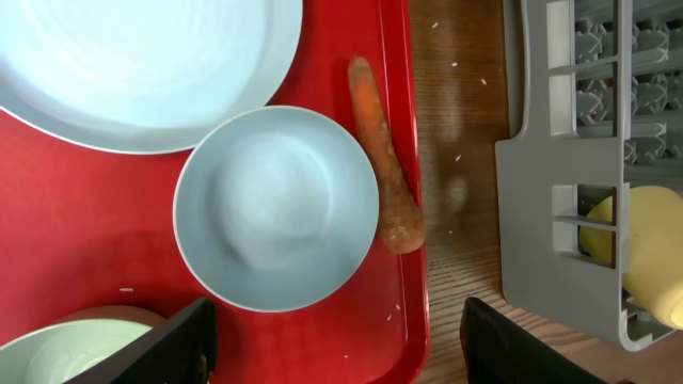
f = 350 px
Suppose the lens faces north horizontally: is the plate @ (129, 73) more to the east or west of the image centre?
West.

When listing objects in order starting from the image's right edge, does the carrot come after or before the gripper?
Before.

After a left-right mirror of this image, would the part of the plate @ (129, 73) sit in the right or left half?
Right.

Suppose the carrot was the goal and the gripper had been traveling to the left as the camera sees it. Has it stopped short or overshot?
Overshot.

